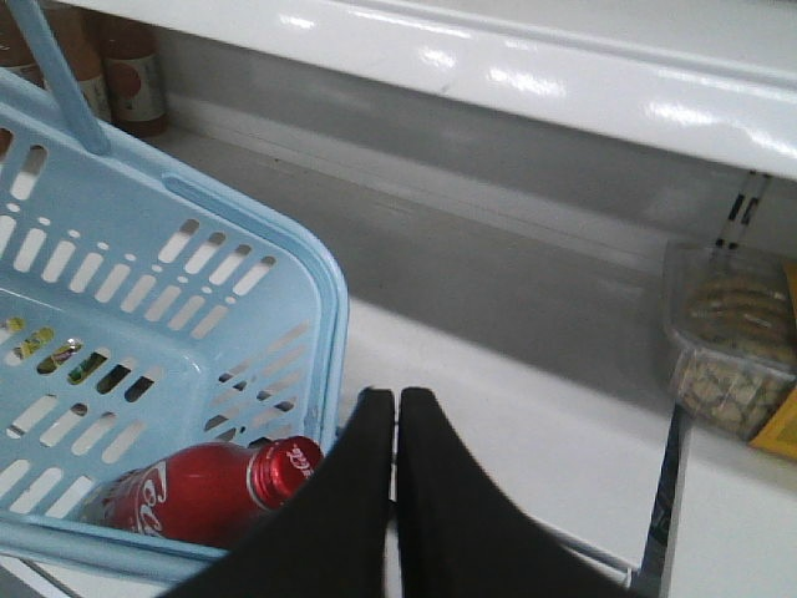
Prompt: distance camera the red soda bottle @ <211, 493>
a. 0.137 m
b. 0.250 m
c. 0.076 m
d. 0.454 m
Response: b

